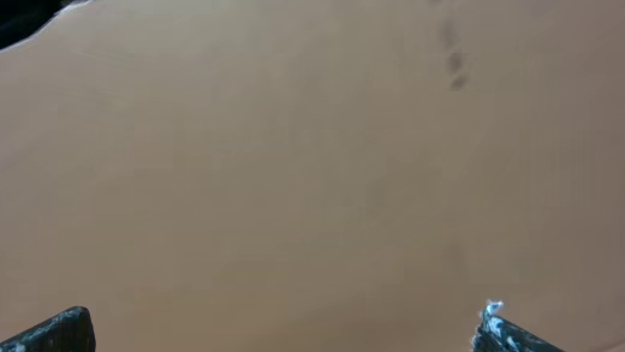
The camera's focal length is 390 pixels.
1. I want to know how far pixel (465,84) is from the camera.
~18.6 in
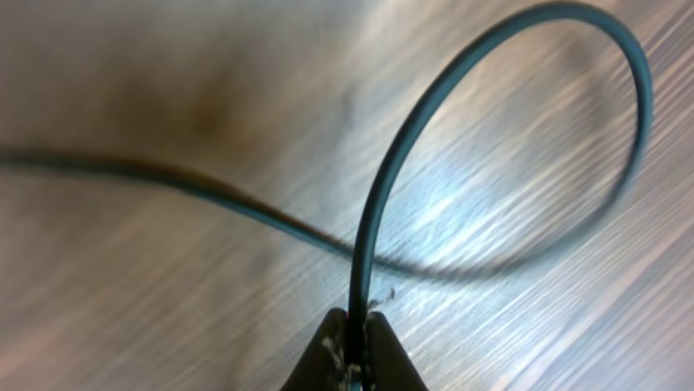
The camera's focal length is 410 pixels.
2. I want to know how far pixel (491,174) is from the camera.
~5.6 in
